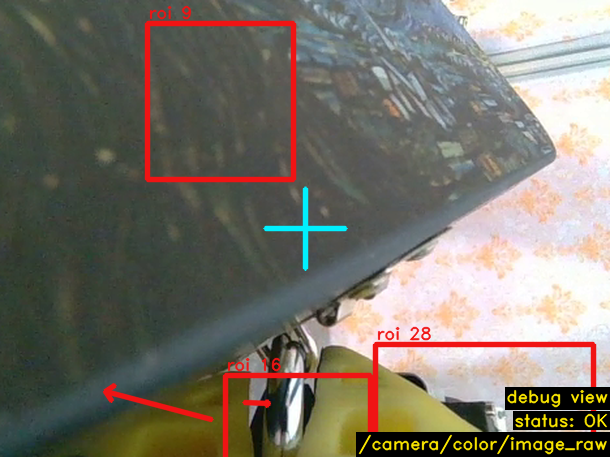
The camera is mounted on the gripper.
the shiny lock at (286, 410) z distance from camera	7.2 centimeters
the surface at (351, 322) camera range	71.2 centimeters
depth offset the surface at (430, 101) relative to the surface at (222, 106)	3.2 centimeters
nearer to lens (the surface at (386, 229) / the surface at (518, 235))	the surface at (386, 229)
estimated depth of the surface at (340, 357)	8.9 centimeters
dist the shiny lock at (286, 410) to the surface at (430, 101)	6.0 centimeters
